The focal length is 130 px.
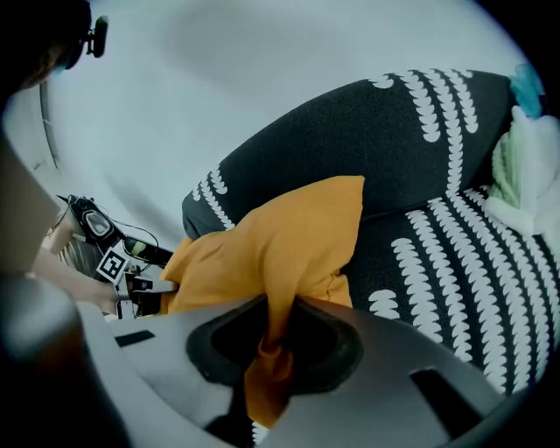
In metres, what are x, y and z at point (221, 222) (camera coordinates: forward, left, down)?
(0.435, 0.207, -0.014)

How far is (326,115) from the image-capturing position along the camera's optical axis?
201mm

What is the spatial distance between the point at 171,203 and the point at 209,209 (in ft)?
1.10

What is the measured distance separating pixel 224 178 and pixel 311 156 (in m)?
0.24

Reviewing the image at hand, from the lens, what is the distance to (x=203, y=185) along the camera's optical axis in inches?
15.13

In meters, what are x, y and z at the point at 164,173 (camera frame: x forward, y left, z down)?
(0.440, 0.509, -0.231)

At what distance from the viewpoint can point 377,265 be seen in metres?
0.21

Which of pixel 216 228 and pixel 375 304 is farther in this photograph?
pixel 216 228

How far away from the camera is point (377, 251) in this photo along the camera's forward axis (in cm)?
23.0

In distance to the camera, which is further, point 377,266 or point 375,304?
point 377,266

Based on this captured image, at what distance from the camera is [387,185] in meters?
0.23

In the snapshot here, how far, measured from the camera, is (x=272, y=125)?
25.3 centimetres

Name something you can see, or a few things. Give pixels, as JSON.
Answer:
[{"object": "orange cloth", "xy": [276, 328]}, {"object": "pillow", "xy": [280, 246]}]

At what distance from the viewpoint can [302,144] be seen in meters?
0.24

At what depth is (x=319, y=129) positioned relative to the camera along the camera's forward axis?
0.22 metres

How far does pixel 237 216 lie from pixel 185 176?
0.959 feet

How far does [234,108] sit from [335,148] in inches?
10.58

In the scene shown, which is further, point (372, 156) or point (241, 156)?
point (241, 156)
